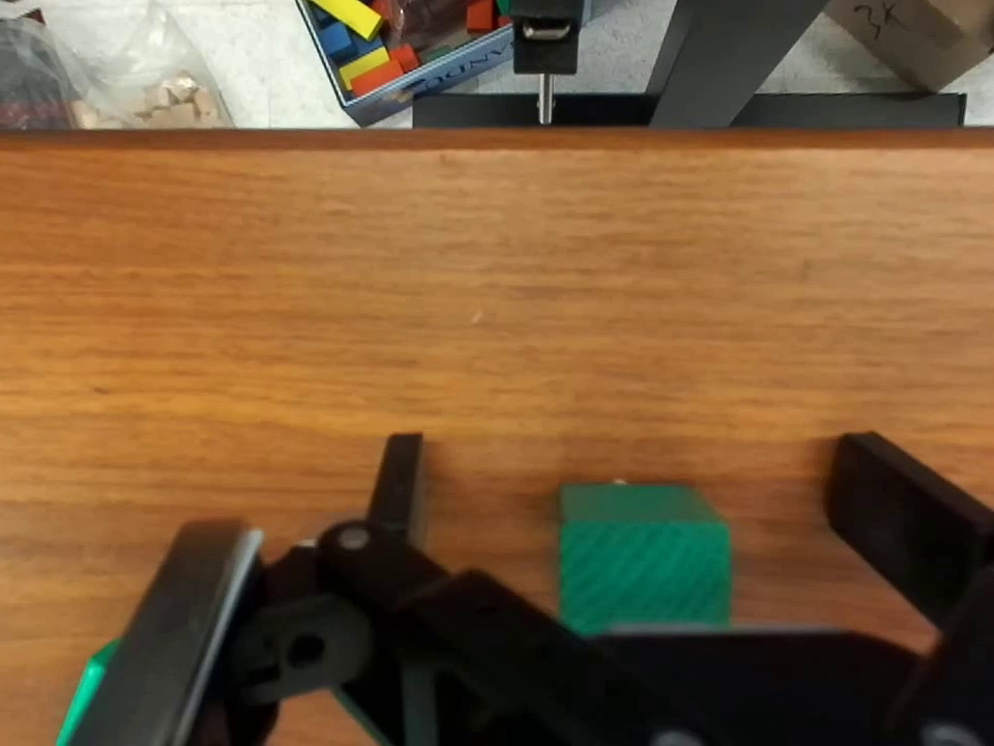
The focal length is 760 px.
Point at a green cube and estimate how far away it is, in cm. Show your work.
Position in the image: (645, 540)
Opposite edges: (559, 559), (728, 559)
Size in pixels = 728 - 559 = 169 px
True size ≈ 3.1 cm
Distance = focal length · true size / size in pixels = 760 · 3.1 / 169 = 13.9 cm
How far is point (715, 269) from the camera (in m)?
0.161
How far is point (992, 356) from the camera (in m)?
0.158
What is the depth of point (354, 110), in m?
0.848
